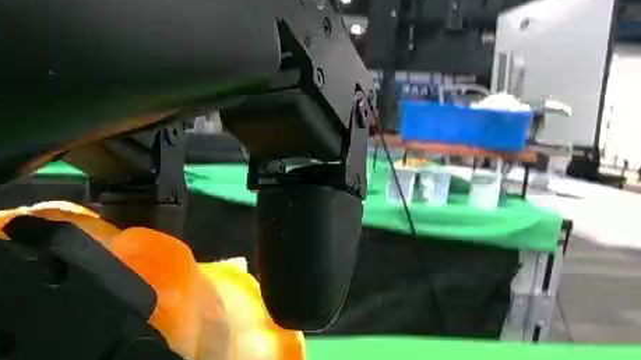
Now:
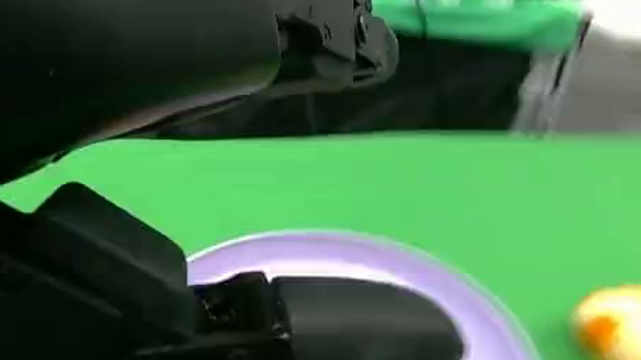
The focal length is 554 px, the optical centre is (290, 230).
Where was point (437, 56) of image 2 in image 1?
[426, 254]
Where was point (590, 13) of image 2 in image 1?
[571, 217]
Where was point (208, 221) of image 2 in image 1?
out of view
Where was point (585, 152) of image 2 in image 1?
out of view
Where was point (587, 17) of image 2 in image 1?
[568, 221]
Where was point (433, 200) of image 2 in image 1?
out of view
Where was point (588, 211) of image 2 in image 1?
out of view
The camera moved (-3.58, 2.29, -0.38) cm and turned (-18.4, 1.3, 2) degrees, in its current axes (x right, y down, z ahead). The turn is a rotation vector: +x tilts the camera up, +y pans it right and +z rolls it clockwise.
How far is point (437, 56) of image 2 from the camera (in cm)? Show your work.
Same point in image 1: (426, 254)
Lens distortion: small
With the camera's turn undone = (426, 254) rotated by (18.4, -1.3, -2) degrees = (415, 68)
Parallax in x = 415 − 437 = -22 px
Pixels from centre = 415 − 290 = 125 px
Depth = (focal length × move right − pixels from centre × move ahead) ÷ parallax = (554 × (-3.58) − 125 × (-0.38)) ÷ (-22) = (-1983.32 − (-47.5)) ÷ (-22) = -1935.82 ÷ (-22) = 88.0 cm
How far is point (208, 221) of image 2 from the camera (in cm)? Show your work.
Same point in image 1: out of view, so can't triangulate
Estimated depth ≈ 40.8 cm
